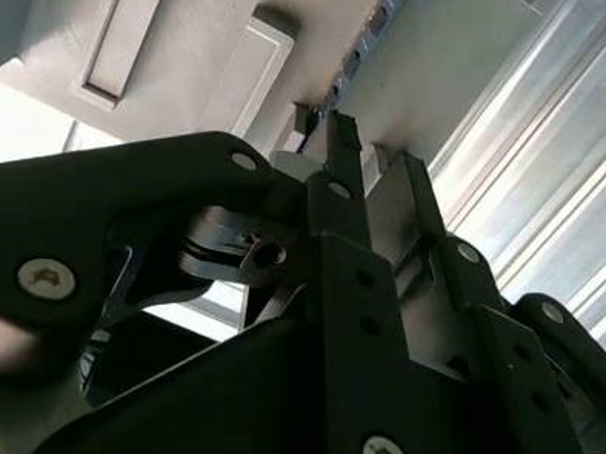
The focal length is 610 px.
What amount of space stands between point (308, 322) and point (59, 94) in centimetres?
18.9

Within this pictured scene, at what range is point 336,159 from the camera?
0.436 feet

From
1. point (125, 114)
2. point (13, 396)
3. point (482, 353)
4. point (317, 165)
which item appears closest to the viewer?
point (13, 396)

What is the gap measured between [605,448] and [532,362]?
25 mm

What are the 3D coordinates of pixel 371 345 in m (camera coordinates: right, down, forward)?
(0.009, 0.016, 0.082)

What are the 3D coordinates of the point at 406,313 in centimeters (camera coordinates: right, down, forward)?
(2.2, 1.8, 12.9)

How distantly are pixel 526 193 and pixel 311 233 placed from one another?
181mm

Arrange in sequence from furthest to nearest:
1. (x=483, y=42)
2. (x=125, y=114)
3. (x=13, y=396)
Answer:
(x=125, y=114)
(x=483, y=42)
(x=13, y=396)

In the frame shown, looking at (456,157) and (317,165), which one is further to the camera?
(456,157)

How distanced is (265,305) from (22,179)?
0.170 feet

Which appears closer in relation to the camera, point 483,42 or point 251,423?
point 251,423

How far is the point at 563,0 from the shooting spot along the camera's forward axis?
215mm

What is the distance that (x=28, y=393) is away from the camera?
0.072 metres

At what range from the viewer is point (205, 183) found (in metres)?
0.104

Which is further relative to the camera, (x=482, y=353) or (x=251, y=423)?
(x=482, y=353)

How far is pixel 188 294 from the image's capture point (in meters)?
0.116

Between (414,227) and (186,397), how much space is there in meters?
0.076

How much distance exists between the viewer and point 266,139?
0.243 meters

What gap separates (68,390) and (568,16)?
214 mm

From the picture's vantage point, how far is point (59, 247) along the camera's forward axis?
7.8 cm

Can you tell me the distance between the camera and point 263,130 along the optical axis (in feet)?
0.791

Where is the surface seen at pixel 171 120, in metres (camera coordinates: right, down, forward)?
(-0.052, -0.042, 0.242)

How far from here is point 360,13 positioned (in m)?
0.216
